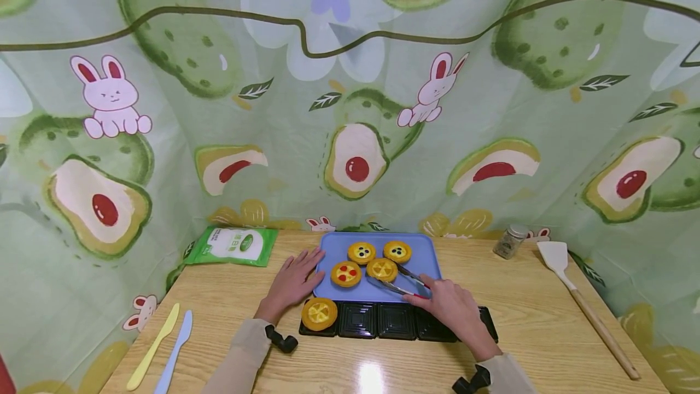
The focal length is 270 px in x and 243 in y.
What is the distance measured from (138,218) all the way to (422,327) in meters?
0.63

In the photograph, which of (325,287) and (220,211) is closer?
(325,287)

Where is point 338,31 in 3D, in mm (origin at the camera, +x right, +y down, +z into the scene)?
(-16, -290, 425)

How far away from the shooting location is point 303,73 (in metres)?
0.47

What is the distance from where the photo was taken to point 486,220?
2.260 ft

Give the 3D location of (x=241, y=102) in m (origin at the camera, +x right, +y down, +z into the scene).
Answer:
(-0.189, -0.183, 0.472)

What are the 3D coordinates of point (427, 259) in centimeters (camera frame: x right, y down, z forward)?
(19.7, 17.3, 67.5)

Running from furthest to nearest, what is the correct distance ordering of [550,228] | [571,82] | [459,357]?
1. [550,228]
2. [459,357]
3. [571,82]

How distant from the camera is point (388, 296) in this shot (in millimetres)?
603

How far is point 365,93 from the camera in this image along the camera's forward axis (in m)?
0.47

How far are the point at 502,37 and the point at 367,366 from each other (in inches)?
25.93

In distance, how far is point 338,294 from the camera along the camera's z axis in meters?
0.61

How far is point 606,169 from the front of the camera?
22.17 inches

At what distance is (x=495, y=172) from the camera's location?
57.7 cm

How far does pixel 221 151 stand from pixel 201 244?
328 millimetres

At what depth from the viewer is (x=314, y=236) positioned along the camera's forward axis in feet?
2.53

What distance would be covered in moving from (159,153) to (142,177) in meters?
0.06

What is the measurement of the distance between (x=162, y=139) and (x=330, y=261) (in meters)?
0.47

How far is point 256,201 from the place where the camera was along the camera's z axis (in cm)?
71.5

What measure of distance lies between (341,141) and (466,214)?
15.42 inches

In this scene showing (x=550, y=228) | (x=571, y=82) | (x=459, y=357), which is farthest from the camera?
(x=550, y=228)

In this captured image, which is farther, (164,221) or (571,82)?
(164,221)

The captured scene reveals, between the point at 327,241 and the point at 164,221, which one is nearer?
the point at 164,221
